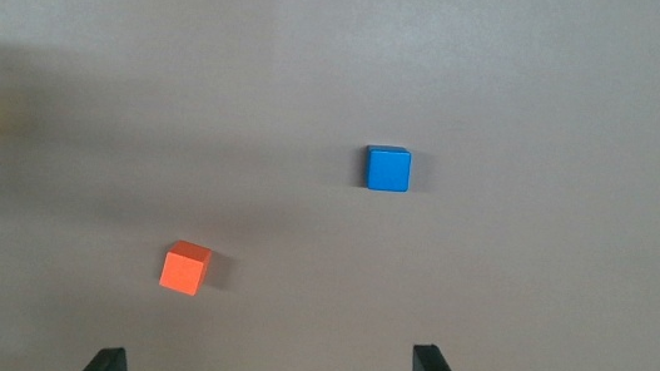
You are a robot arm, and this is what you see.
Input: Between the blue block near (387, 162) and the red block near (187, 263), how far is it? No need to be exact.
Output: About 289 mm.
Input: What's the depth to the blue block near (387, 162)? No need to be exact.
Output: I'd say 591 mm.
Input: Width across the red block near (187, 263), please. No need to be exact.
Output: Around 54 mm across.
